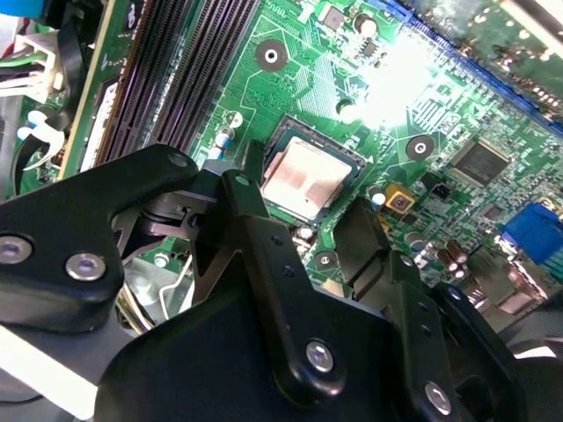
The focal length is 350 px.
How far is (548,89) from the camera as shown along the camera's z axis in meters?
0.092

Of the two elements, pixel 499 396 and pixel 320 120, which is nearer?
pixel 499 396

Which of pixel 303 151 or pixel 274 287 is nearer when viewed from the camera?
pixel 274 287

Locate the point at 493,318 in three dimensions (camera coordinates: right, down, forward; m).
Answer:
(0.103, 0.053, 0.168)

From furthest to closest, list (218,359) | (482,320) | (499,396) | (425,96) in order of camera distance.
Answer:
(425,96)
(482,320)
(499,396)
(218,359)

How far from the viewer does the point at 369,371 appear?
75 mm

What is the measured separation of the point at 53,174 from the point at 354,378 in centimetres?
15.7

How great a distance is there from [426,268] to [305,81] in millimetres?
123

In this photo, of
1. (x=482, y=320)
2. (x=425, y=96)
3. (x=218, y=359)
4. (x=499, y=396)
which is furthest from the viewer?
(x=425, y=96)

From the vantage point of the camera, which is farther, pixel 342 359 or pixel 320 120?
pixel 320 120

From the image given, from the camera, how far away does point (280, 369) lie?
6.2 centimetres

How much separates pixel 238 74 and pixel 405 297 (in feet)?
0.330

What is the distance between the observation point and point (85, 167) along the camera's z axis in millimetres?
133

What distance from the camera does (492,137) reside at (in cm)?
15.0

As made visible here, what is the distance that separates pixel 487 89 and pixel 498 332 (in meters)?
0.101

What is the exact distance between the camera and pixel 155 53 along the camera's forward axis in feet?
0.415

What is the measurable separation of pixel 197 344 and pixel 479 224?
0.163 meters

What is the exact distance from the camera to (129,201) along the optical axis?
86mm

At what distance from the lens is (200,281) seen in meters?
0.106

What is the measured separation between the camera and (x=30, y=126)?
0.140 m

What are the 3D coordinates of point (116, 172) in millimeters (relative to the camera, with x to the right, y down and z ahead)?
(-43, -10, 91)

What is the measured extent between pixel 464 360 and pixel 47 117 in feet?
0.568

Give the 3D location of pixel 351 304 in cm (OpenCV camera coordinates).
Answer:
(1.9, 2.5, 9.2)
